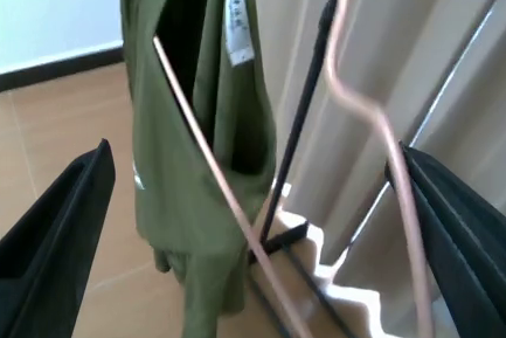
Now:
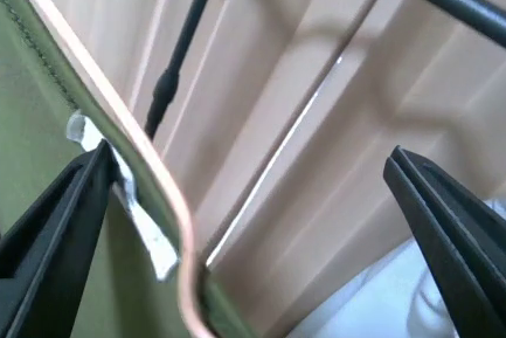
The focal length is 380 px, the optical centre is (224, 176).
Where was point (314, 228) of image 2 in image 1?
[505, 148]
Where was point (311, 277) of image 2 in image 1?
[502, 202]
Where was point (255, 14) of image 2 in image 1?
out of view
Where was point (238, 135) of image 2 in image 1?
[407, 60]
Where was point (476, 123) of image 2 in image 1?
out of view
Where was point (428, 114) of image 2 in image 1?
out of view
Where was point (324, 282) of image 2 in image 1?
out of view
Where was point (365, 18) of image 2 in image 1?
out of view
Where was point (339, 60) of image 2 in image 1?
out of view
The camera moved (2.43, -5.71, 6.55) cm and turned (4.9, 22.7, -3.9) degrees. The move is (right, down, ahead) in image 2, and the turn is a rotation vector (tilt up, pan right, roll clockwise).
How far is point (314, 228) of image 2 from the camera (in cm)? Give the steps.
Same point in image 1: (505, 148)
Lens distortion: small
Corrected for the turn = (505, 148) rotated by (-4.9, -22.7, 3.9) degrees = (317, 194)
Disparity in y = 194 − 228 = -34 px
Pixels from centre = 194 − 176 = 18 px
Depth = (focal length × move down − pixels from centre × move ahead) ÷ disparity = (380 × (-5.71) − 18 × 6.55) ÷ (-34) = (-2169.8 − 117.9) ÷ (-34) = -2287.7 ÷ (-34) = 67.3 cm
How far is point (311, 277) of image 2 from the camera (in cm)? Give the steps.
Same point in image 1: (502, 202)
Lens distortion: small
Corrected for the turn = (502, 202) rotated by (-4.9, -22.7, 3.9) degrees = (314, 239)
Disparity in y = 239 − 277 = -38 px
Pixels from centre = 239 − 176 = 63 px
Depth = (focal length × move down − pixels from centre × move ahead) ÷ disparity = (380 × (-5.71) − 63 × 6.55) ÷ (-38) = (-2169.8 − 412.65) ÷ (-38) = -2582.45 ÷ (-38) = 68.0 cm
